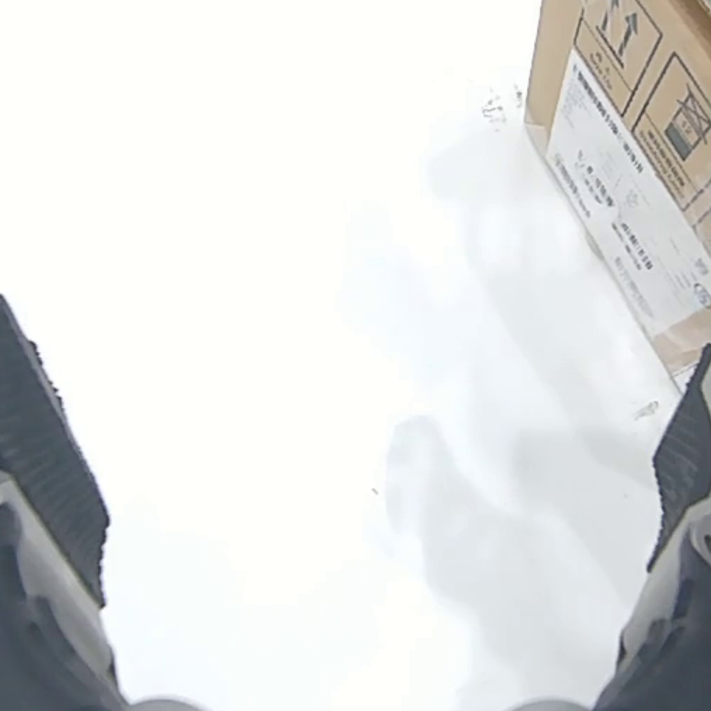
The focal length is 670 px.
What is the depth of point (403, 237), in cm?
33.8
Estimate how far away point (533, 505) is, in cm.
30.9
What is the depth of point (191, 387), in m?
0.339
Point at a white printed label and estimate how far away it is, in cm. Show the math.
Location: (664, 268)
Endpoints: (559, 101), (691, 314)
Apparent size = √((691 − 559)² + (314 − 101)²) = 251 px
Real size ≈ 9.9 cm
Distance from the camera = focal length × real size ÷ apparent size = 670 × 9.9 ÷ 251 = 26.4 cm
